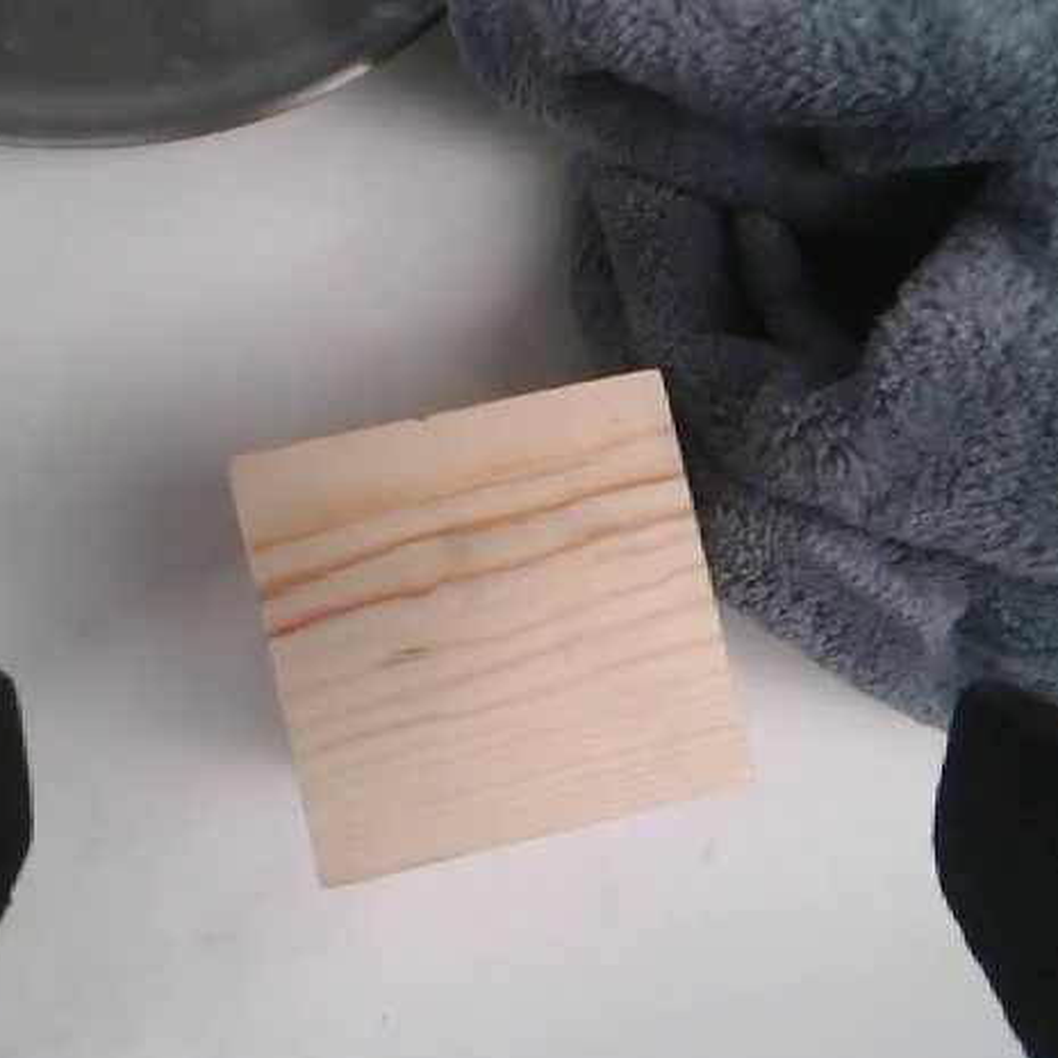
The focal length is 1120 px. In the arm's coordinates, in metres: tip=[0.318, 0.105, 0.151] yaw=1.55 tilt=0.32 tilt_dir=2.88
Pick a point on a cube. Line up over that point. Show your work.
Cube: pixel (488, 622)
Going straight down, the gripper lands at: (439, 678)
Offset right in the picture ≈ 0.008 m
Offset up in the picture ≈ 0.010 m
Picture right, in the arm's axes = (cos(yaw), sin(yaw)) = (cos(1.55), sin(1.55)) = (0.021, 1.000)
Picture up, in the arm's axes = (-sin(yaw), cos(yaw)) = (-1.000, 0.021)
Move = offset right × picture right + offset up × picture up = 0.008 × (0.021, 1.000) + 0.010 × (-1.000, 0.021) = (-0.010, 0.008) m
New position = tip + move = (0.318, 0.105) + (-0.010, 0.008) = (0.308, 0.113) m
Distance to move = √((-0.010)² + 0.008²) = 0.013 m
Lined up before moving (within 0.02 m)? 0.013 < 0.02, so yes
